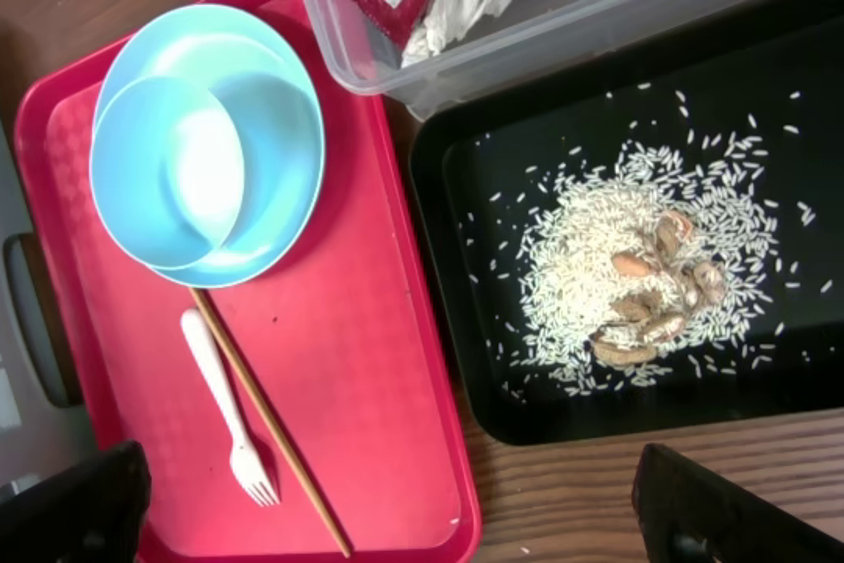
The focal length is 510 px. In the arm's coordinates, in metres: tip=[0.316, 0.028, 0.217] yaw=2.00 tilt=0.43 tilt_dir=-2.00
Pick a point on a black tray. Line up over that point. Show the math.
Black tray: pixel (786, 46)
Going straight down, the gripper lands at: (497, 299)
Gap right in the image ≈ 0.137 m
Gap up in the image ≈ 0.133 m
Image right, in the arm's axes = (cos(yaw), sin(yaw)) = (cos(2.00), sin(2.00)) = (-0.416, 0.909)
Image up, in the arm's axes = (-sin(yaw), cos(yaw)) = (-0.909, -0.416)
Move = gap right * image right + gap up * image up = 0.137 * (-0.416, 0.909) + 0.133 * (-0.909, -0.416) = (-0.178, 0.069) m
Goal = tip + move = (0.316, 0.028) + (-0.178, 0.069) = (0.138, 0.097) m
Length of the move = sqrt((-0.178)^2 + 0.069^2) = 0.191 m
Lined up before the move (within 0.02 m)? 0.191 >= 0.02, so no
